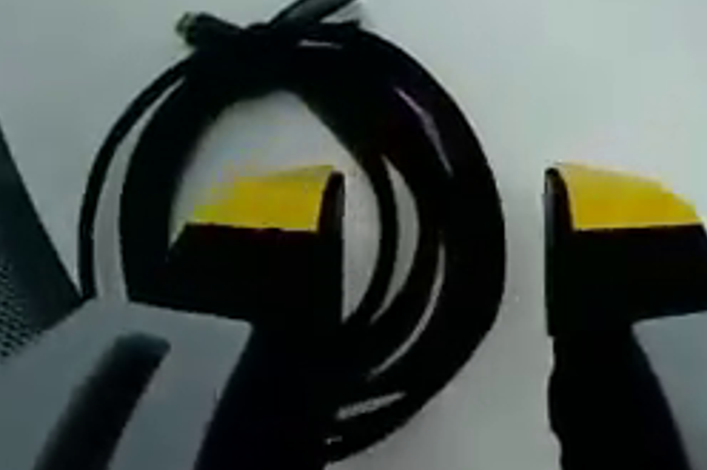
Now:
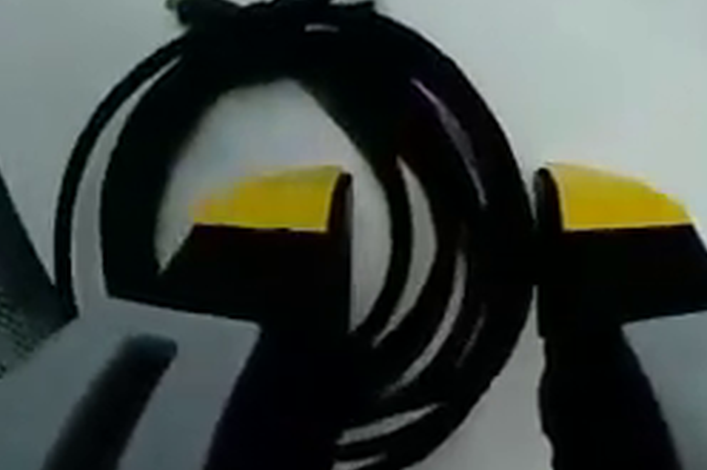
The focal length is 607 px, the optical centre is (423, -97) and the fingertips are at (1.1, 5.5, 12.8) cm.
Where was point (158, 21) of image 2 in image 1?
[168, 45]
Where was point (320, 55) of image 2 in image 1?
[313, 69]
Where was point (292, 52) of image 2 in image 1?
[287, 67]
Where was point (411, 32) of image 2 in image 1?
[393, 46]
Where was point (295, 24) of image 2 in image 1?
[289, 41]
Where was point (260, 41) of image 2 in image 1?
[259, 58]
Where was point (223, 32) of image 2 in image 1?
[225, 52]
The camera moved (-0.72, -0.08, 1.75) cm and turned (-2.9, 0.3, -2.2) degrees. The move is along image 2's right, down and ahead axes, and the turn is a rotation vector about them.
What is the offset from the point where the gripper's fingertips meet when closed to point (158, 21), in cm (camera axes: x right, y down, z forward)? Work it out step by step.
In image 1: (168, 45)
Lens distortion: too large to triangulate
Depth ≈ 15.5 cm
Right of the camera ≈ -7.4 cm
Down from the camera ≈ 3.3 cm
Offset = (right, down, depth) − fingertips = (-7.4, 3.3, 15.5) − (1.1, 5.5, 12.8) = (-8.5, -2.2, 2.7) cm
Between the fingers? no
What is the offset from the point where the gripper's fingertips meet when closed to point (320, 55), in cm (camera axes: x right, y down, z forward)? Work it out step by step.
In image 1: (313, 69)
Lens distortion: too large to triangulate
Depth ≈ 13.9 cm
Right of the camera = (x − centre x) × depth ÷ focal length = (320 − 423) × 13.9 ÷ 607 = -2.4 cm
Down from the camera = (y − centre y) × depth ÷ focal length = (55 − (-97)) × 13.9 ÷ 607 = 3.5 cm
Offset = (right, down, depth) − fingertips = (-2.4, 3.5, 13.9) − (1.1, 5.5, 12.8) = (-3.5, -2.0, 1.1) cm
Between the fingers? no
